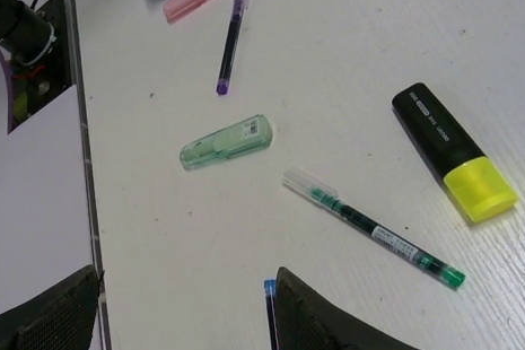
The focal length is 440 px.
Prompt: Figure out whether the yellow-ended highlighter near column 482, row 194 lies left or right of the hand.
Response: Right.

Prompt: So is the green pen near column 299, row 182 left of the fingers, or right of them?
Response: Right.

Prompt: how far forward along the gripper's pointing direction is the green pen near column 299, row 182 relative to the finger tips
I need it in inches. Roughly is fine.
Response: Roughly 6 inches.

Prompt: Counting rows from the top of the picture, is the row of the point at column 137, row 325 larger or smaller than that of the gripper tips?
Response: Larger.

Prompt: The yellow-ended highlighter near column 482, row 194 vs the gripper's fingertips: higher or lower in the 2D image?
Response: Higher.

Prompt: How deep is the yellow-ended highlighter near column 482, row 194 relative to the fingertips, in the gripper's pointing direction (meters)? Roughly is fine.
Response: Roughly 0.09 meters.

